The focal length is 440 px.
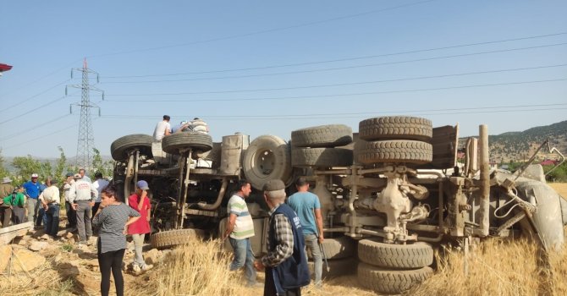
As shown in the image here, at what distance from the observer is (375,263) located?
238 inches

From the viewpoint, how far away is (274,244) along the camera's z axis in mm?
3648

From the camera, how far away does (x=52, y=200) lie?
35.6 feet

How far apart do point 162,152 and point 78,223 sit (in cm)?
235

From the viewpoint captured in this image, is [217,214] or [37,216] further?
[37,216]

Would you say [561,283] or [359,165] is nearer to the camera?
[561,283]

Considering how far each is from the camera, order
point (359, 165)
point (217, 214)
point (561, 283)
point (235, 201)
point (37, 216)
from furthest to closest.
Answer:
point (37, 216) → point (217, 214) → point (359, 165) → point (235, 201) → point (561, 283)

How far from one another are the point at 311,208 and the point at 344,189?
187cm

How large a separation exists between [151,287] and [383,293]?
3059 mm

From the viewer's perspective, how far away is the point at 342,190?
7980mm

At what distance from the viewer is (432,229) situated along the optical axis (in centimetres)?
637

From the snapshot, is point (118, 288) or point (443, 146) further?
point (443, 146)

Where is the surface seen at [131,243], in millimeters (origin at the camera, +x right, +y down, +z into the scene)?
(-3074, 1943, 8930)

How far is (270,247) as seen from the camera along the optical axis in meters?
3.68

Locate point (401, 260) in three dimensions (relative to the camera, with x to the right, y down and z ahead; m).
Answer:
(1.57, 1.49, 5.88)

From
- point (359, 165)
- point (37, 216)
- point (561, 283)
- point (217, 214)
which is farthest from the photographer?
point (37, 216)

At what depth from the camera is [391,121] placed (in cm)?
617

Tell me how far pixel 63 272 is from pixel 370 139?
15.8 feet

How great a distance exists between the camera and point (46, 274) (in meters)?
6.21

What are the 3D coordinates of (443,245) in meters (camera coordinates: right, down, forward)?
(2.25, 1.37, 6.20)

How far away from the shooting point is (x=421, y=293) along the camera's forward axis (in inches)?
214

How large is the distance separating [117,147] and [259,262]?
280 inches

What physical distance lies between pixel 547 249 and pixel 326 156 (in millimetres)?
3329
